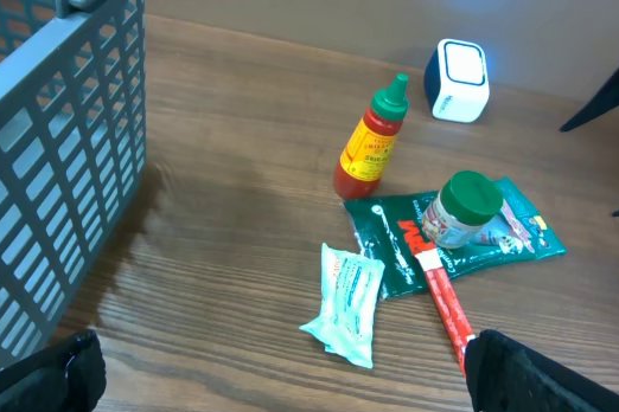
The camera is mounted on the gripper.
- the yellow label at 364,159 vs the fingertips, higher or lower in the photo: Higher
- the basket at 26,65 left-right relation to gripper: Left
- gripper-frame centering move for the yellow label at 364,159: 8.9 cm to the right, 7.4 cm down
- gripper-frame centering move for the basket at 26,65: 13.0 cm to the left, 5.5 cm up
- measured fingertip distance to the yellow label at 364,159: 39.7 cm
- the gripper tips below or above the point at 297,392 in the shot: Above
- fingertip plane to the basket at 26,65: 12.9 cm
